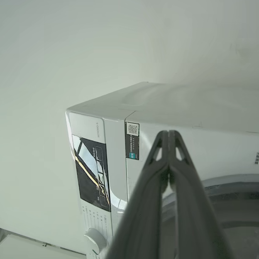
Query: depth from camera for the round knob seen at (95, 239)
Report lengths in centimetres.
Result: 44.5
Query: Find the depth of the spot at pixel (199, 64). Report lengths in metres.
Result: 0.785
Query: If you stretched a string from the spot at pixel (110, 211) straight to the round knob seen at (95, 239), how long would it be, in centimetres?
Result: 8.9
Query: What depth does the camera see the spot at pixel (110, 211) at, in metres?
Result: 0.412
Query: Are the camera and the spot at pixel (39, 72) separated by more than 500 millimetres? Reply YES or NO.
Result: YES
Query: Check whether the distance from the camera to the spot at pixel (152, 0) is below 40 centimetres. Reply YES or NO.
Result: NO
